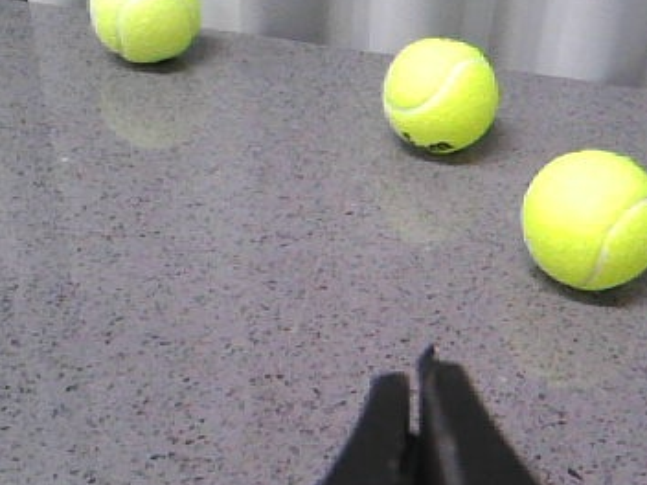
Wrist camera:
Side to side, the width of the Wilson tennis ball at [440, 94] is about 6.7 centimeters.
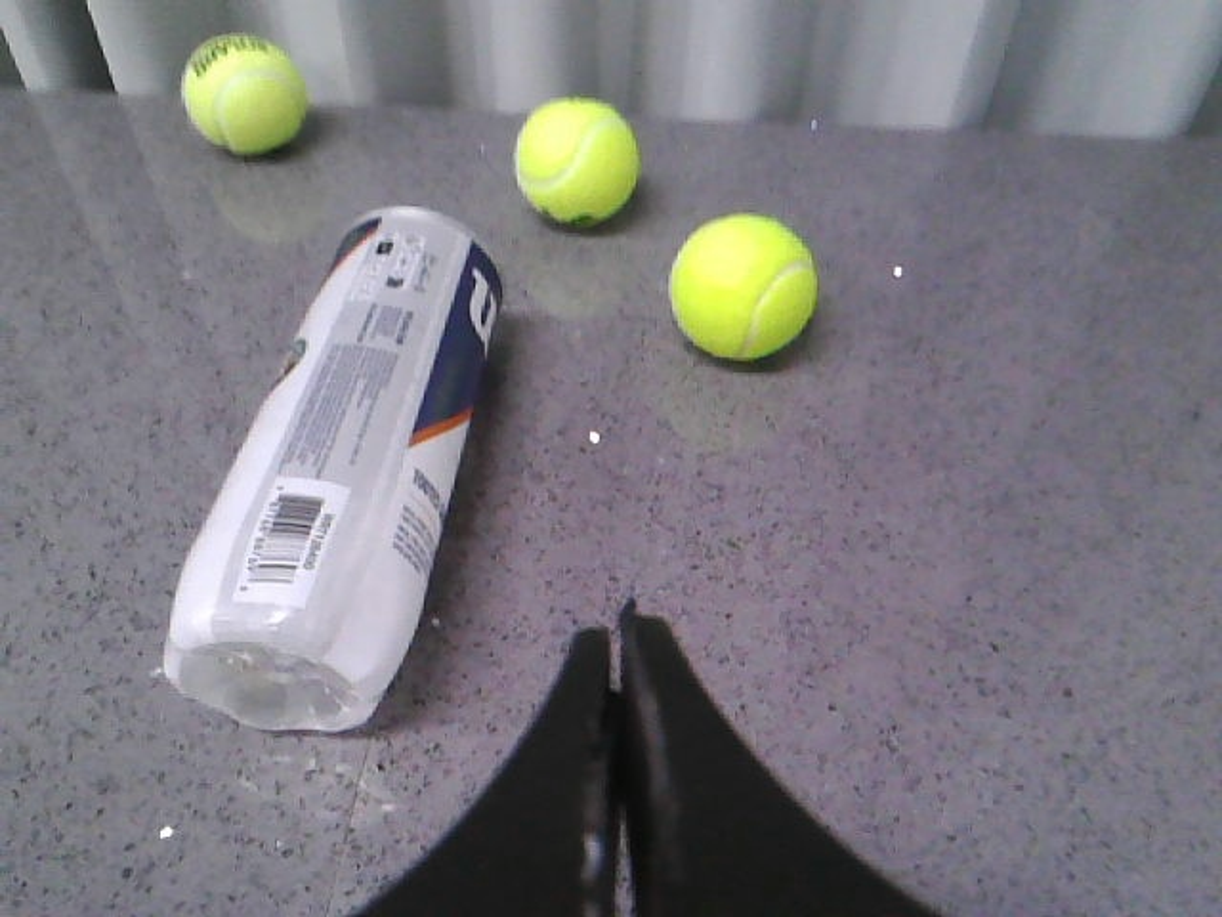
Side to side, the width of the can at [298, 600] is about 7.2 centimeters.
